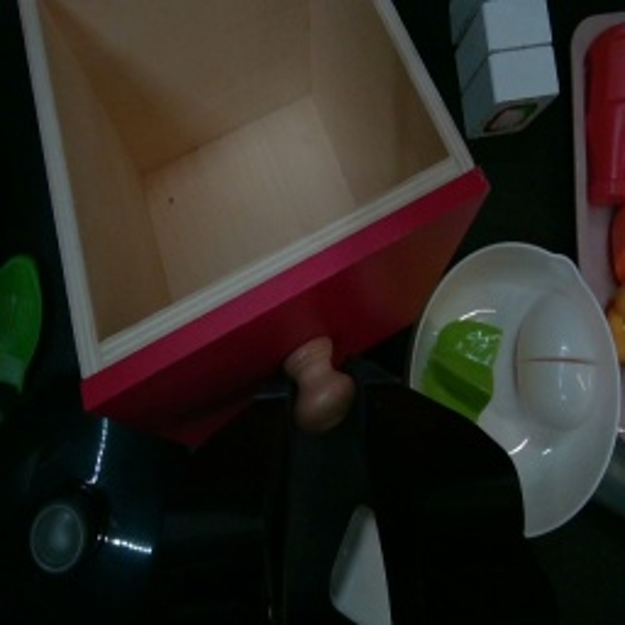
Point 438,76 lies at roughly 0.232 m from the camera.
The depth of point 557,562 is 0.222 m.
The distance from the camera to point 513,218 is 0.232 m.
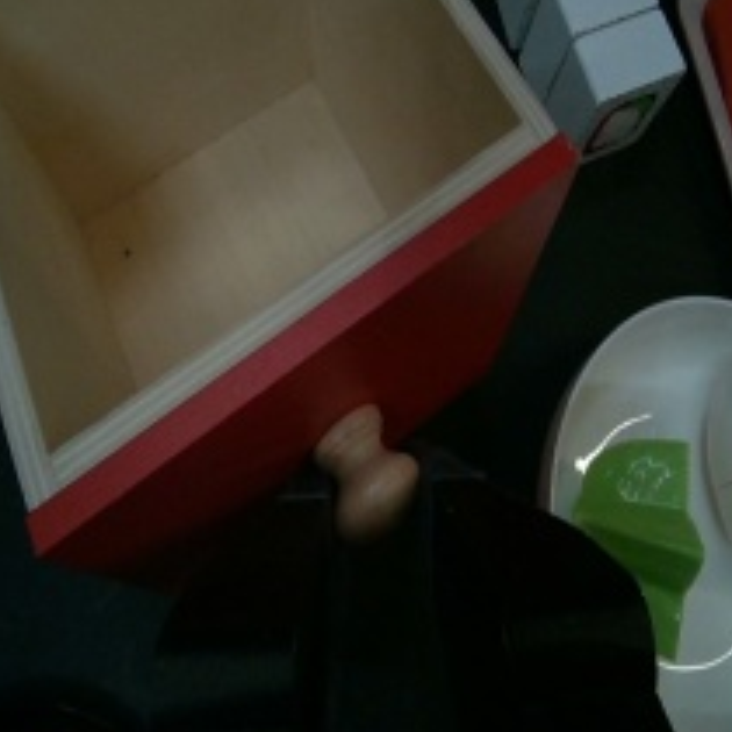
Point 214,709 lies at roughly 0.069 m from the camera.
The depth of point 643,158 is 0.226 m.
The distance from the camera to the drawer at 245,224 is 0.201 m.
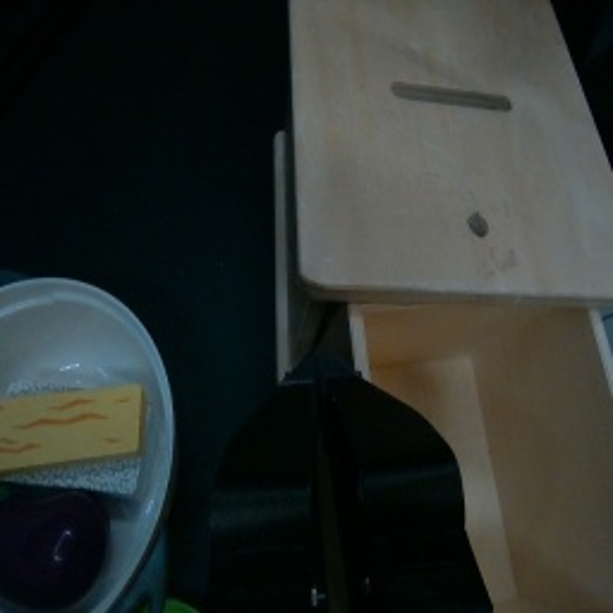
Point 290,527 lies at roughly 0.070 m from the camera.
The depth of point 233,523 is 0.070 m.
The distance from the camera to point 422,537 is 0.072 m.
